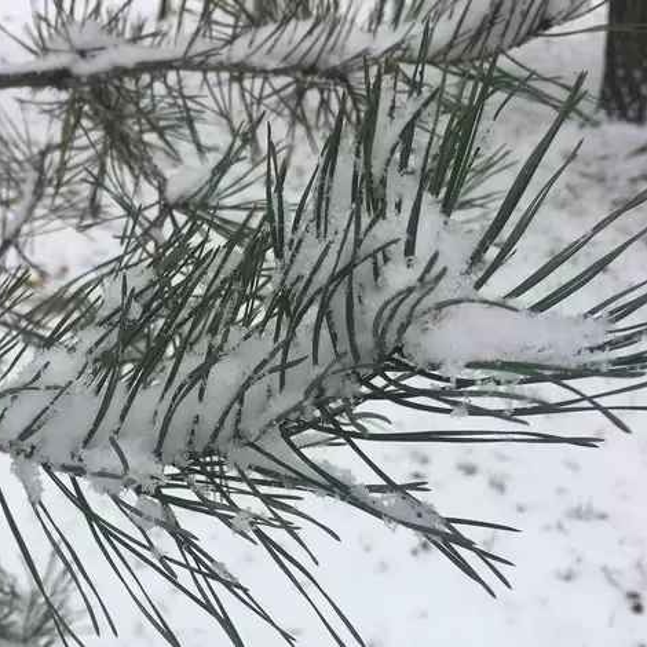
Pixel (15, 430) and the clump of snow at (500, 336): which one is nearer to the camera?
The clump of snow at (500, 336)
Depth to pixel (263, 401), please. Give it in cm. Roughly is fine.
42 cm
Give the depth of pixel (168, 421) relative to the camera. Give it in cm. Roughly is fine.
41 cm
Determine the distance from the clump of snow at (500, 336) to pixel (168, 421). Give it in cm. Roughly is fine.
12 cm
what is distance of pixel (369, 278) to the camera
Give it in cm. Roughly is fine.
40 cm
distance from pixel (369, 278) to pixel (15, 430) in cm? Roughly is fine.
14 cm
